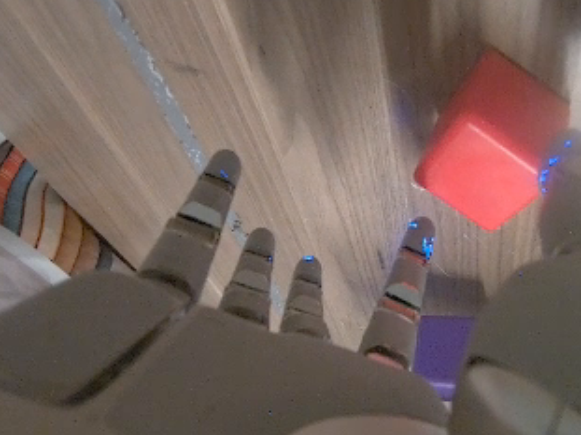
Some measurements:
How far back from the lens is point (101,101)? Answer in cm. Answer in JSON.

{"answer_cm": 32.8}

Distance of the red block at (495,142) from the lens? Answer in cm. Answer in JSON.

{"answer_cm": 12.6}

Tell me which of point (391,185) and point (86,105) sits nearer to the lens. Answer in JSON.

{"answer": "point (391,185)"}

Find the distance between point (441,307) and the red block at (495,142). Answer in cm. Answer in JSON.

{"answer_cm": 19.5}

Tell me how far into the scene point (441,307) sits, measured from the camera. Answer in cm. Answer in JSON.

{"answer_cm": 29.6}

